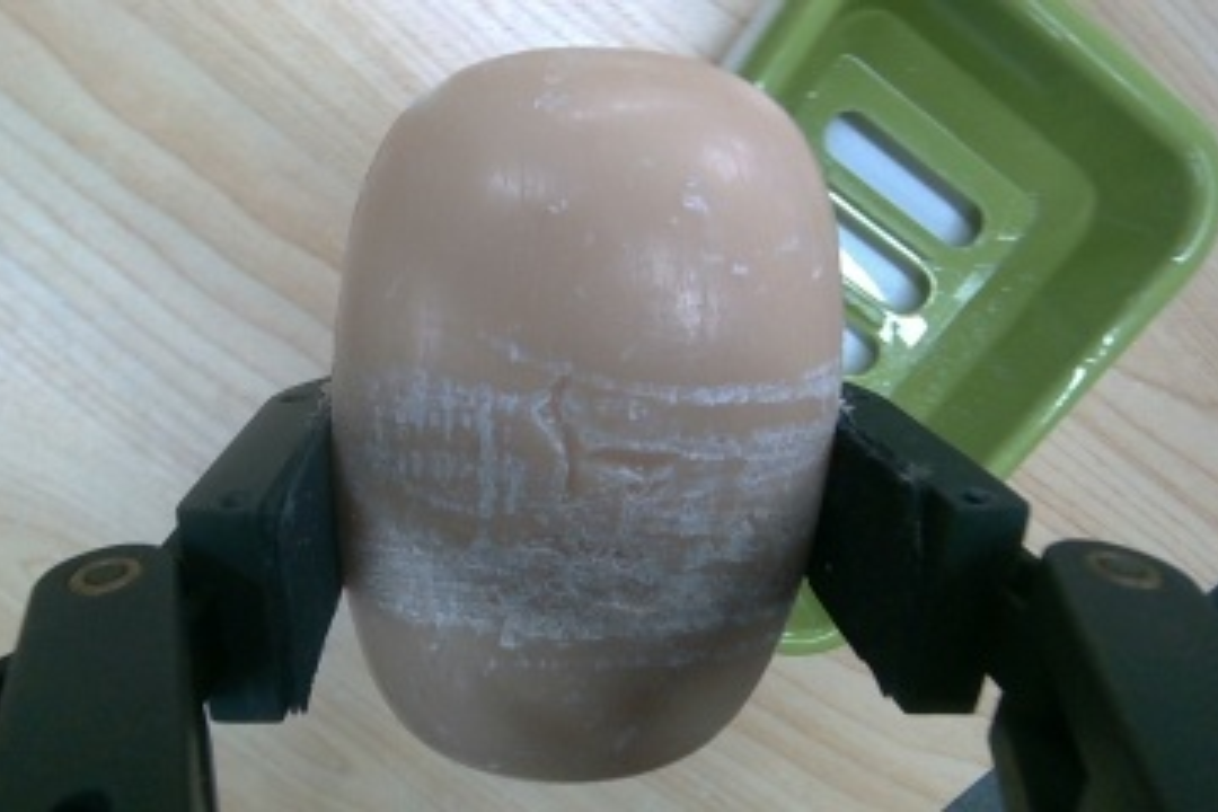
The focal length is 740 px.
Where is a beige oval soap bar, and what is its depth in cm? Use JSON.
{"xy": [590, 370], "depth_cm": 7.0}
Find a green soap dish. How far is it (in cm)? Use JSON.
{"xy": [1023, 164], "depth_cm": 15.4}
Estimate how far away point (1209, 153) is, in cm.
12.9
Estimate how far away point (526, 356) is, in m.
0.07
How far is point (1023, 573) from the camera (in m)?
0.07
